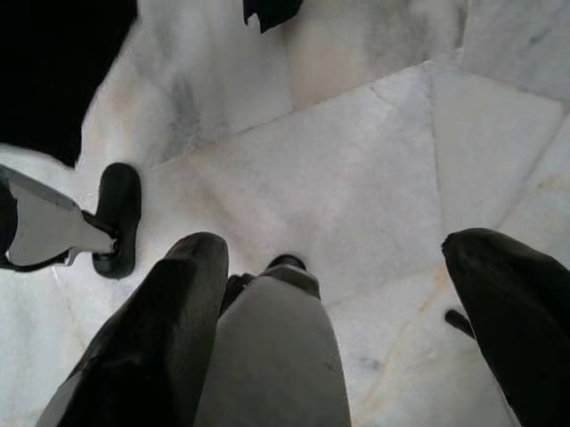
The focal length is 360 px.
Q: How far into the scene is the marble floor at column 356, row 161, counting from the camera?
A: 58.2 centimeters
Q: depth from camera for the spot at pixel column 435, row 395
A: 59.7 centimeters
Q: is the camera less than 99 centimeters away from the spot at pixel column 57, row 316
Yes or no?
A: yes
